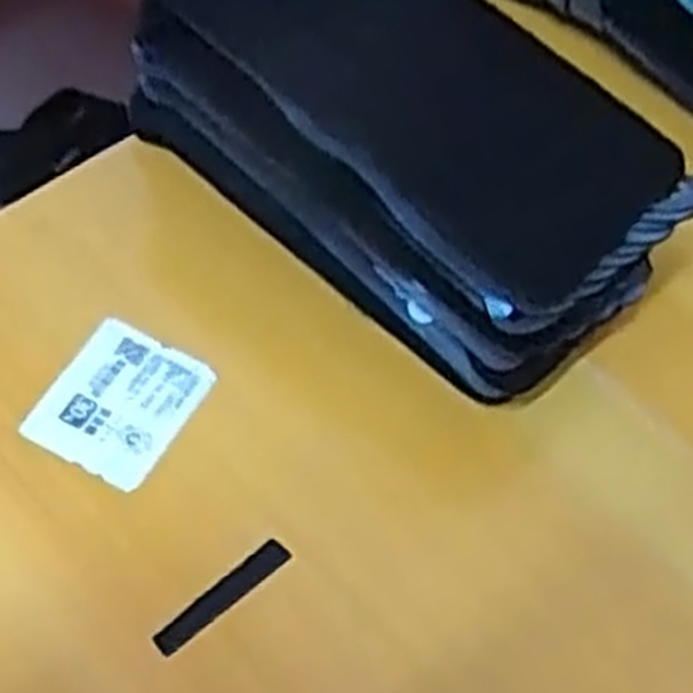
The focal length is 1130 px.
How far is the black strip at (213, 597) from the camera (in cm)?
37.6
